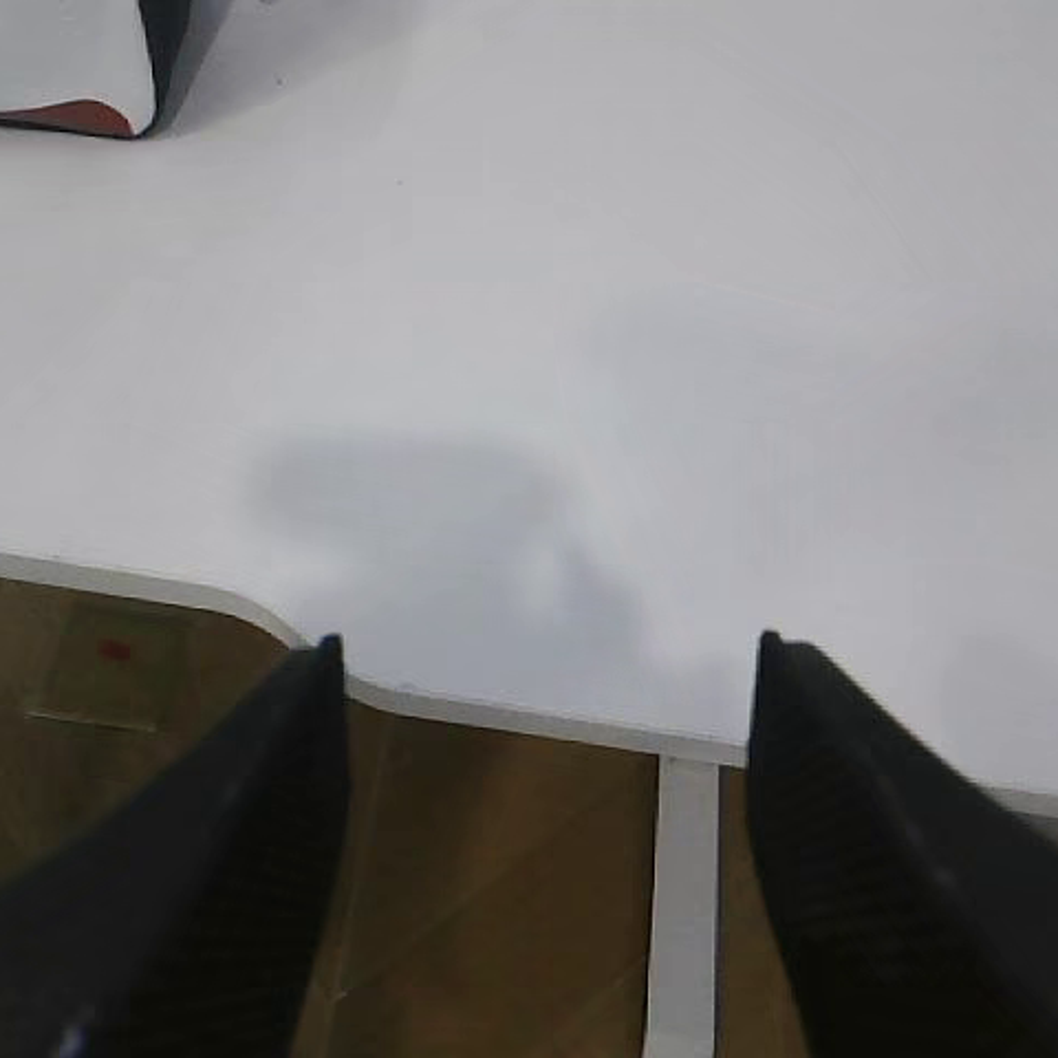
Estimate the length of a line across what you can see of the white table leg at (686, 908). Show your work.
Real size: about 6.8 cm
Edge pixels: (653, 907), (717, 909)
Apparent size = sqrt((717 - 653)^2 + (909 - 907)^2) = 64 px
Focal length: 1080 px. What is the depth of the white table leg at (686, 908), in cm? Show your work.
Depth = focal length * real size / apparent size = 1080 * 6.8 / 64 = 114.8 cm
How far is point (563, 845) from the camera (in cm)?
116.5
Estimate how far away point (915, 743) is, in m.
0.095
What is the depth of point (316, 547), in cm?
36.3
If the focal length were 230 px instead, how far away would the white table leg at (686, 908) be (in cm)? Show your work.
Depth = focal length * real size / apparent size = 230 * 6.8 / 64 = 24.4 cm
